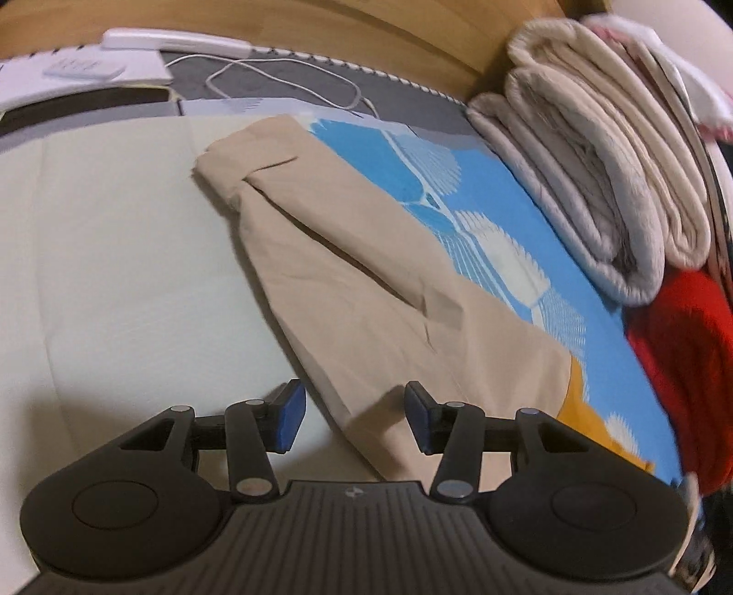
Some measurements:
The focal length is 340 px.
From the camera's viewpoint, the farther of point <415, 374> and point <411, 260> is point <411, 260>.
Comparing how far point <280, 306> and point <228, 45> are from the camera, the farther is point <228, 45>.
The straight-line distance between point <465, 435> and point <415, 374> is 104 mm.
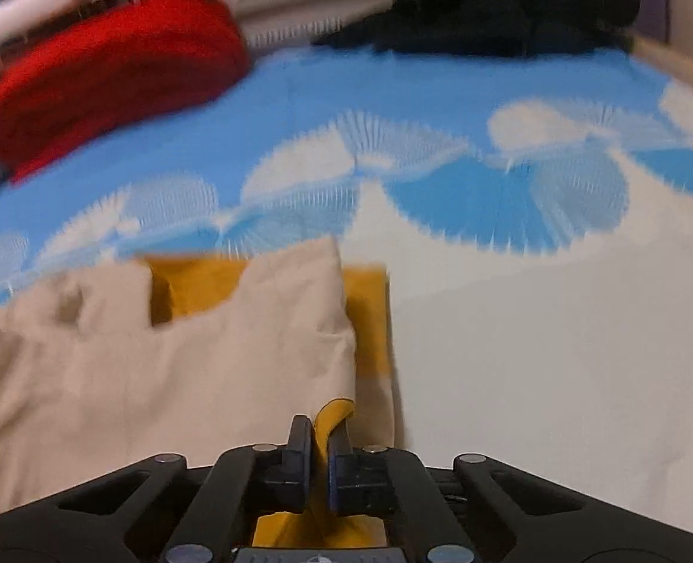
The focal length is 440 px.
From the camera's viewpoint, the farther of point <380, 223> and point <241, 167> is point <241, 167>.
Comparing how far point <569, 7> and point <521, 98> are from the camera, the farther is point <569, 7>.
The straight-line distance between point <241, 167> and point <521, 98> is 397 mm.
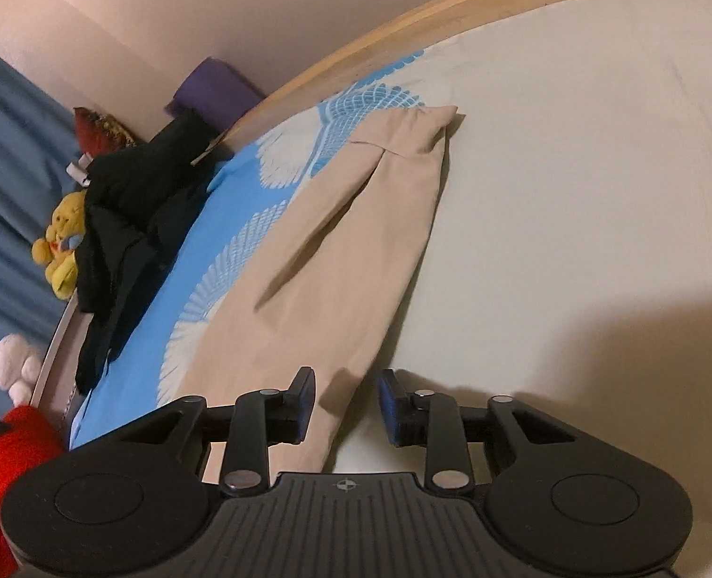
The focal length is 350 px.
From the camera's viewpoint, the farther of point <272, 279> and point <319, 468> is point <272, 279>.
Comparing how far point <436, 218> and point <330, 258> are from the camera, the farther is point <330, 258>.
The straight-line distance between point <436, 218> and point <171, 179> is 585 mm.
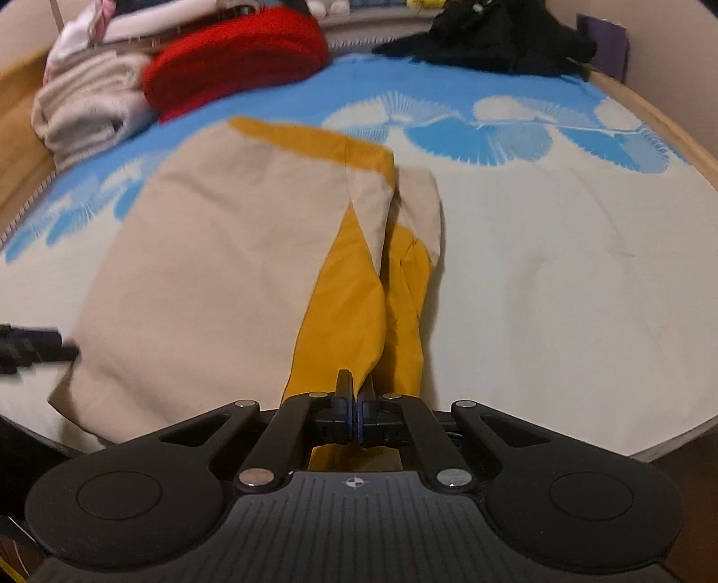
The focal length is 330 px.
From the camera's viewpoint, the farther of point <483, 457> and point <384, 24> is point <384, 24>.
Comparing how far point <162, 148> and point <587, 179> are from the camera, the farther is point <162, 148>.
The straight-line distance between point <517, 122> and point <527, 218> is 298 mm.
